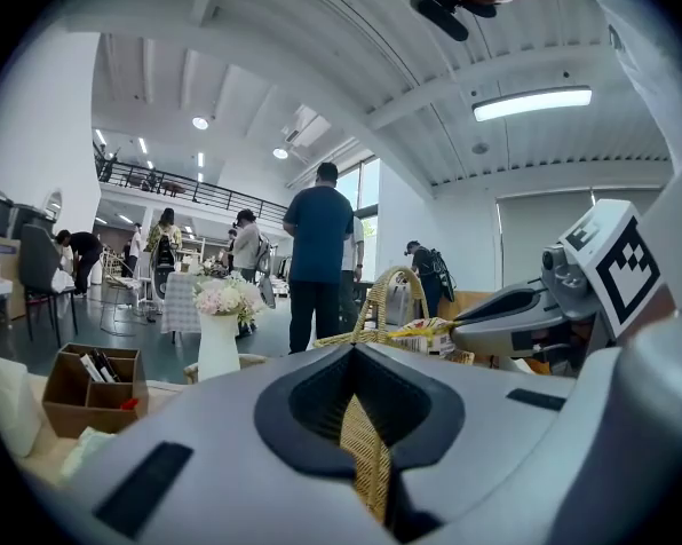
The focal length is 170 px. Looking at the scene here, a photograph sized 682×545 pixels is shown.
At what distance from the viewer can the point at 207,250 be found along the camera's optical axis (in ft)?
14.786

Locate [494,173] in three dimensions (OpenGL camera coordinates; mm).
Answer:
(2550, 1622, -1987)

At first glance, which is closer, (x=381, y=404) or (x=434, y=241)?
(x=381, y=404)

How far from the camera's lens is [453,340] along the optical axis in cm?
14.3

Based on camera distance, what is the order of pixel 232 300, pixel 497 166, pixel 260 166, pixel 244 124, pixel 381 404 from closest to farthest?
pixel 381 404
pixel 232 300
pixel 497 166
pixel 244 124
pixel 260 166

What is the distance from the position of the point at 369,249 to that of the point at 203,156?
5362mm

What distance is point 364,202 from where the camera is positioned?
4.157 m

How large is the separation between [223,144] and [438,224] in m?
5.960

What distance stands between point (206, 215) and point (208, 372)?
5.720 meters

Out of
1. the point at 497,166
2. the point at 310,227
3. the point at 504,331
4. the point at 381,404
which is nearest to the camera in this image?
the point at 381,404

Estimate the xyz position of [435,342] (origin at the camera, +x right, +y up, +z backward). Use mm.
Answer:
(91, -70, -149)

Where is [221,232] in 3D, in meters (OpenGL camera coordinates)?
(-3.715, 1.176, -4.703)

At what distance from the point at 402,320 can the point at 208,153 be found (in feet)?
21.032

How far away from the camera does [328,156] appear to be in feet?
13.928

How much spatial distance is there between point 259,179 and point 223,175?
1.173 m

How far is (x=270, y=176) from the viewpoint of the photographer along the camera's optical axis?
17.409 ft

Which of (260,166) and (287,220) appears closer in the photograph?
(287,220)

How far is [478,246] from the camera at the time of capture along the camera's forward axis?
90.28 inches

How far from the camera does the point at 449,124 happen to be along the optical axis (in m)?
1.367

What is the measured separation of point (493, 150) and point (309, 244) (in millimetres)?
2745

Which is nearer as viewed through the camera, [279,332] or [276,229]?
[279,332]

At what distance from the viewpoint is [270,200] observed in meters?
5.497

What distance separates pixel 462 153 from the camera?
5.900 ft
